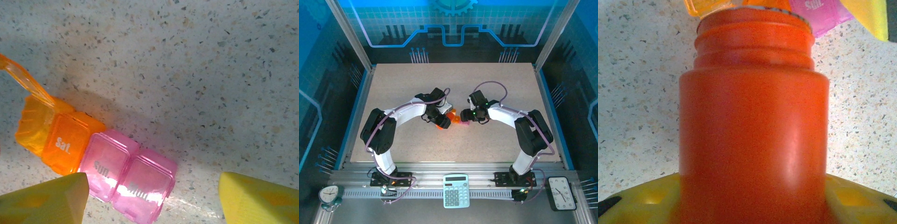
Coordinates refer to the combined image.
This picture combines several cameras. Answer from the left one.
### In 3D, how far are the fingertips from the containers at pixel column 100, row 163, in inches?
Approx. 1.5 in.

